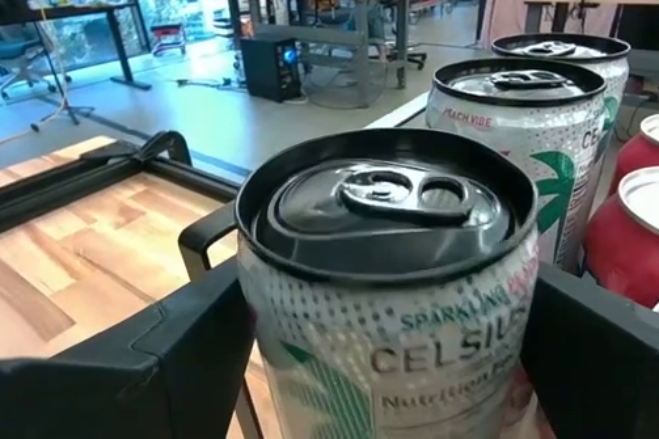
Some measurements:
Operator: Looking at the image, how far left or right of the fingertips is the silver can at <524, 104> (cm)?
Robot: Right by 3.9 centimetres.
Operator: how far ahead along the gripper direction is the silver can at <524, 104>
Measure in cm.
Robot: 2.6 centimetres.
